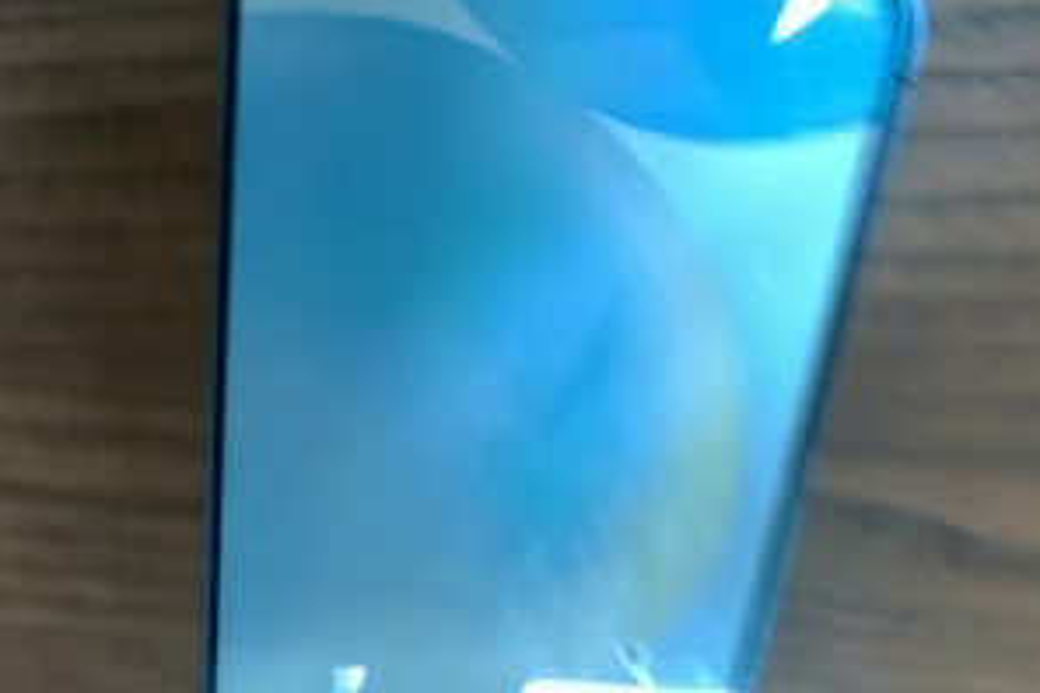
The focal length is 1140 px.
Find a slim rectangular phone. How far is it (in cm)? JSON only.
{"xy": [565, 85], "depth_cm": 12.5}
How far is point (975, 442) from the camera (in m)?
0.154
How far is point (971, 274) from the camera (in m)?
0.144
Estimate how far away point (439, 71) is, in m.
0.124
